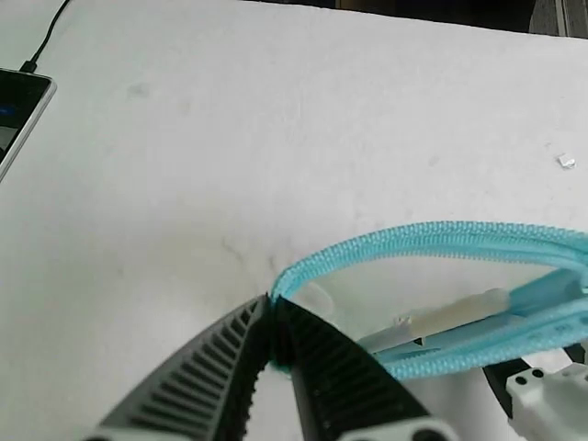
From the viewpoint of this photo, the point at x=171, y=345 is 310 mm away.
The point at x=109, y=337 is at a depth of 313 mm.
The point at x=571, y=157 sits 340 mm from the camera.
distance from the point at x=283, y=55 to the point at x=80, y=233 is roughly 223 mm
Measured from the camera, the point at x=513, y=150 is 341 mm away.
